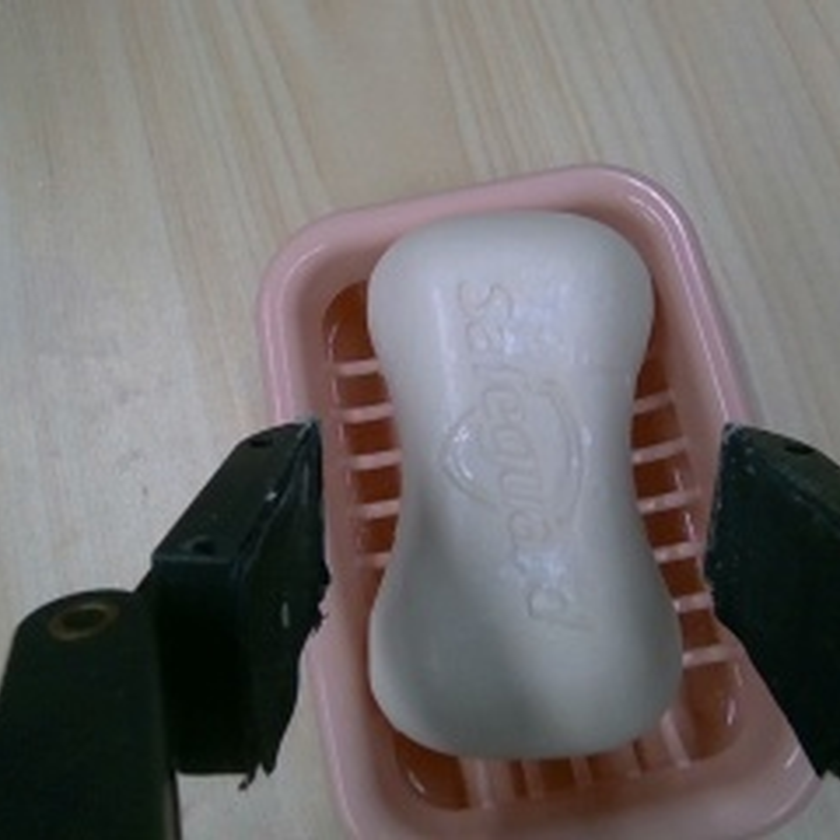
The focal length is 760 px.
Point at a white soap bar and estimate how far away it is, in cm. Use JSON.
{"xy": [523, 638], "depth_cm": 11.4}
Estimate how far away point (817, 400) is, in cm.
16.8
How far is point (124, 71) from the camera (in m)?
0.195
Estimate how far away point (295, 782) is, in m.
0.154
